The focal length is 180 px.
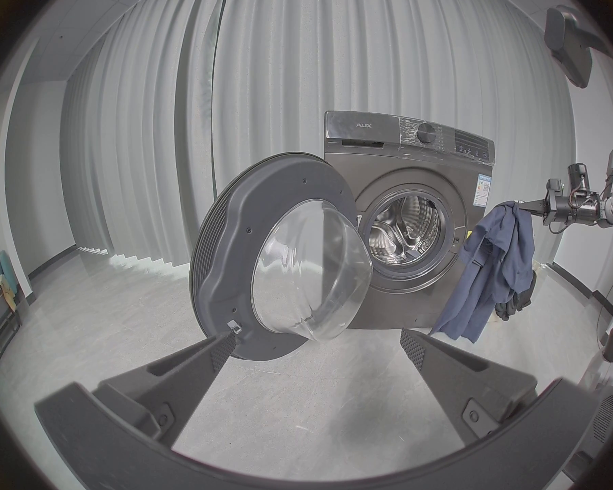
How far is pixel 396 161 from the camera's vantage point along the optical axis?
45.0 centimetres

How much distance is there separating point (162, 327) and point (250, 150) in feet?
3.63

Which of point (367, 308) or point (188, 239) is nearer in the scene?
point (367, 308)

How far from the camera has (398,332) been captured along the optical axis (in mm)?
715

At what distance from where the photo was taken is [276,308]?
284 mm

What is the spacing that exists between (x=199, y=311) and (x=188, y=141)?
1155mm

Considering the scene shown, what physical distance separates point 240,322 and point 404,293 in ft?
2.03

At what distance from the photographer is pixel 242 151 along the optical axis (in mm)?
959

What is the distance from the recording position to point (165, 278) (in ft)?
3.57

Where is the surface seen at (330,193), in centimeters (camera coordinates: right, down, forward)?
(4.9, -10.8, 35.6)

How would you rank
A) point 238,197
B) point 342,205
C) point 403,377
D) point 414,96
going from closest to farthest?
point 238,197
point 342,205
point 403,377
point 414,96

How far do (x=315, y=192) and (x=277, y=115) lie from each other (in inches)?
33.80

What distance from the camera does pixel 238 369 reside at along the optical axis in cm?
57.7

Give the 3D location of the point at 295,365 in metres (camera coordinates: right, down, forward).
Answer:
(-0.045, 0.469, 0.606)

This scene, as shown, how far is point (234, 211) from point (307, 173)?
0.468 feet

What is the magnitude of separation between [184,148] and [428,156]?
126.2cm

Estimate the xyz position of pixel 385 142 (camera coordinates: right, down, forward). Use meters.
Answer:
(0.222, -0.292, 0.428)

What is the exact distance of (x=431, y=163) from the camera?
429 millimetres

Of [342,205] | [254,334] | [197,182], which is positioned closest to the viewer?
[254,334]

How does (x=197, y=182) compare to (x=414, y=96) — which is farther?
(x=197, y=182)

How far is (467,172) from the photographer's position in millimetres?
414

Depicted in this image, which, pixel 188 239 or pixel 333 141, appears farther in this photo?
pixel 188 239

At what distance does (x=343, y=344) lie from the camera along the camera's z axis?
690 mm
